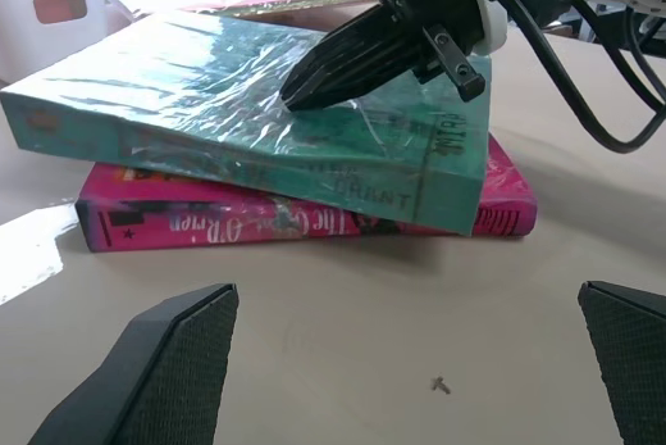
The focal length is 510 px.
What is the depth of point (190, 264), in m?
0.222
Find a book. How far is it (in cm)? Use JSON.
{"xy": [174, 95], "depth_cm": 25.0}
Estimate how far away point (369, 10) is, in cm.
24.0
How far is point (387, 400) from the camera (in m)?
0.174
